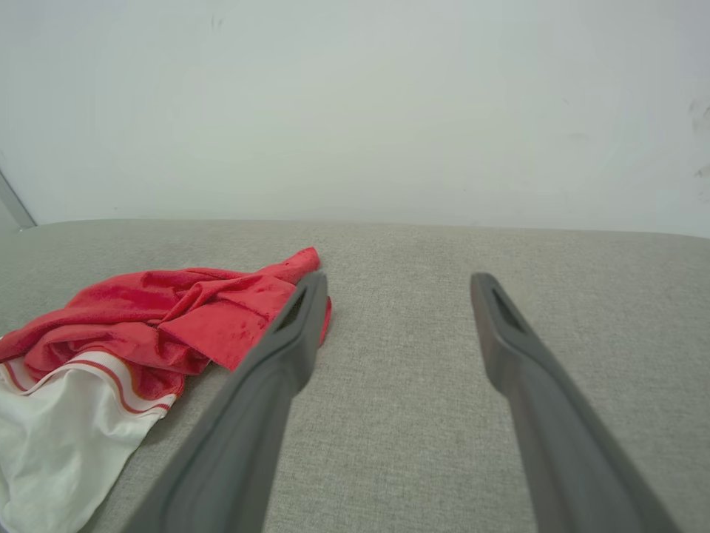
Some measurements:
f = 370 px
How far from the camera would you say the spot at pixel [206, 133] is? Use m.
0.669 meters
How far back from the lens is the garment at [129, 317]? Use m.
0.293 meters
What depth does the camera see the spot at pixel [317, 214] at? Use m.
0.703 meters
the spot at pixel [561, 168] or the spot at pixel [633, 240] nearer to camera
The spot at pixel [633, 240]
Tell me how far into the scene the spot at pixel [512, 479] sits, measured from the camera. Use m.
0.198 meters
